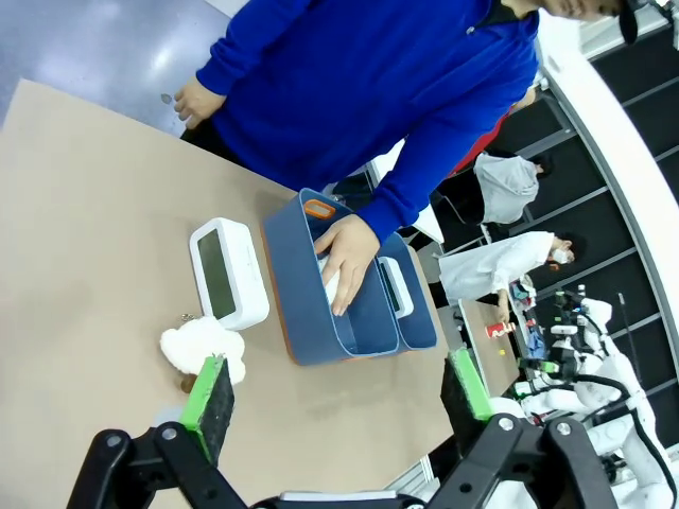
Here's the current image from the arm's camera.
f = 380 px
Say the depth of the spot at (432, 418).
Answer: 87.8 cm
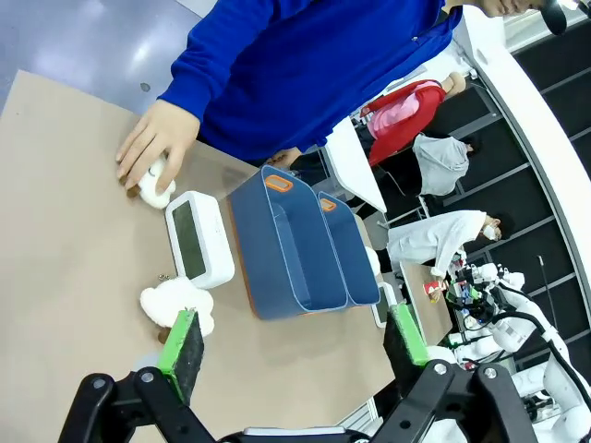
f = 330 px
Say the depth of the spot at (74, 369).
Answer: 27.9 cm
